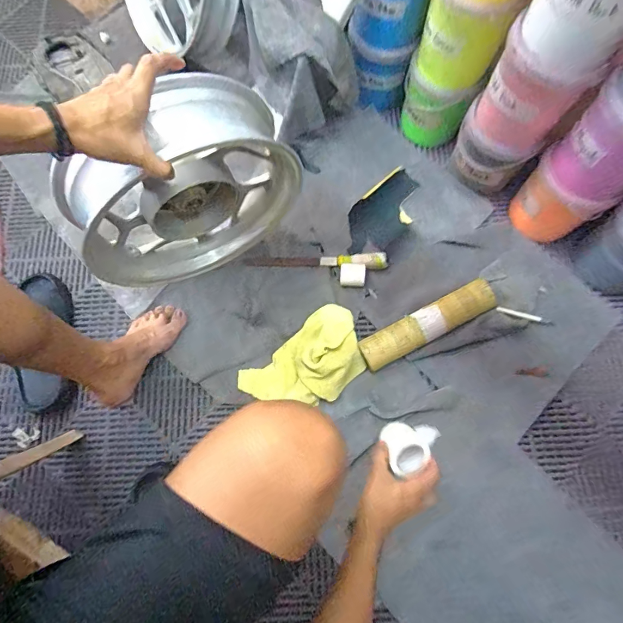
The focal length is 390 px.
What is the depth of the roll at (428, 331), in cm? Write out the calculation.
Edge pixels: (363, 358), (492, 289)
Physical size ≈ 29.3 cm
Size in pixels = √((492 - 363)² + (358 - 289)²) = 146 px
Distance from the camera = focal length · physical size / size in pixels = 390 · 29.3 / 146 = 78.3 cm
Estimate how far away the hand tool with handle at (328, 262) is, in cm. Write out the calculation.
Edge pixels: (244, 260), (387, 260)
Physical size ≈ 30.9 cm
Size in pixels = 387 - 244 = 143 px
Distance from the camera = focal length · physical size / size in pixels = 390 · 30.9 / 143 = 84.3 cm
